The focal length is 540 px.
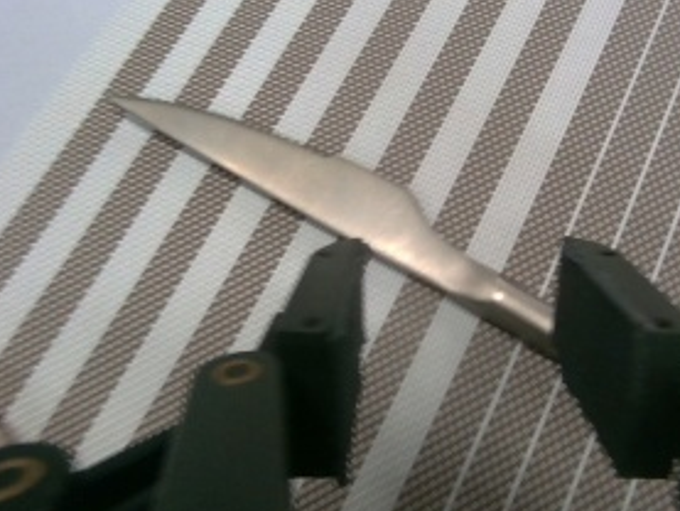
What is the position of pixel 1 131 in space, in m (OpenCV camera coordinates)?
(-0.104, -0.039, 0.180)

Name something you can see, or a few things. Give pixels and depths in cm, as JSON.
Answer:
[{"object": "metal knife", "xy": [295, 178], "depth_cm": 15.6}]

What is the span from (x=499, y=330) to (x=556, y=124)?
0.209ft

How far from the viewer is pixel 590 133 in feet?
0.48

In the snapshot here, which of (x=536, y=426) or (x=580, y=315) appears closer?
(x=580, y=315)

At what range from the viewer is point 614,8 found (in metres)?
0.16

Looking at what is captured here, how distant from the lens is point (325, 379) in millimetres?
74

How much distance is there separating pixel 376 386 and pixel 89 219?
0.10 metres

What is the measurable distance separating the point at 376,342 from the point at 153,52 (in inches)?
4.65

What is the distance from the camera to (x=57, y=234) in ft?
0.55

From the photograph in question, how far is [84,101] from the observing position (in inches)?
7.01

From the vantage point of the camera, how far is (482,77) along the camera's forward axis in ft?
0.52

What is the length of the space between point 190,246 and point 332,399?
0.10m

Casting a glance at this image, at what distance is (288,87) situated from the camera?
0.551 ft

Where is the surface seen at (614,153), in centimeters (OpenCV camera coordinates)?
(7.9, -3.0, 14.5)

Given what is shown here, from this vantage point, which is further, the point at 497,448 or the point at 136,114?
the point at 136,114

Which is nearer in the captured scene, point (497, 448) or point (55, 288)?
point (497, 448)

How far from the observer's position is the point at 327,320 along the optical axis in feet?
0.24
